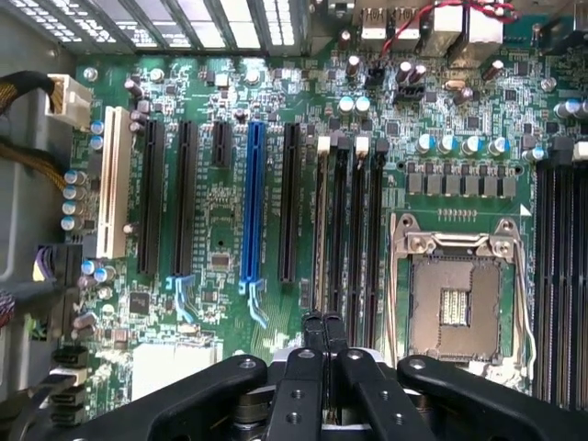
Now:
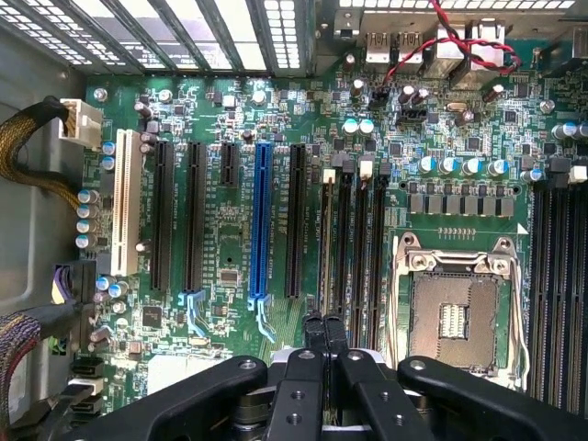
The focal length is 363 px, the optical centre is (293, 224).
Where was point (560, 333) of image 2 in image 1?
[568, 320]
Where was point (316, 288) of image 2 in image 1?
[311, 273]
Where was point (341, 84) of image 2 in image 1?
[336, 62]
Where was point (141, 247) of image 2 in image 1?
[129, 229]
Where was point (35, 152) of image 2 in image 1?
[20, 128]
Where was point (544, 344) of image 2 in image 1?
[550, 331]
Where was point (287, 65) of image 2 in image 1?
[280, 41]
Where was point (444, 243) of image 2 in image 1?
[444, 225]
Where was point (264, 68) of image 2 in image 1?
[258, 46]
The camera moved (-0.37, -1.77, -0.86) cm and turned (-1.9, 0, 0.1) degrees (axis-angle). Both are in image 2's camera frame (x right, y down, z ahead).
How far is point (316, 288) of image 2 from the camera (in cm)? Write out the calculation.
In image 1: (311, 273)
Lens distortion: small
With the camera's turn undone = (311, 273) rotated by (1.9, 0, -0.1) degrees = (311, 261)
Disparity in y = 261 - 288 = -27 px
Pixels from centre = 261 - 224 = 37 px
Depth = (focal length * move down - pixels from centre * move ahead) / disparity = (363 * (-1.77) - 37 * (-0.86)) / (-27) = (-642.51 - (-31.82)) / (-27) = -610.69 / (-27) = 22.6 cm
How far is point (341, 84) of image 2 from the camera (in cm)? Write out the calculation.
In image 1: (336, 62)
Lens distortion: small
With the camera's turn undone = (336, 62) rotated by (1.9, 0, -0.1) degrees = (336, 47)
Disparity in y = 47 - 84 = -37 px
Pixels from centre = 47 - 224 = -177 px
Depth = (focal length * move down - pixels from centre * move ahead) / disparity = (363 * (-1.77) - (-177) * (-0.86)) / (-37) = (-642.51 - 152.22) / (-37) = -794.73 / (-37) = 21.5 cm
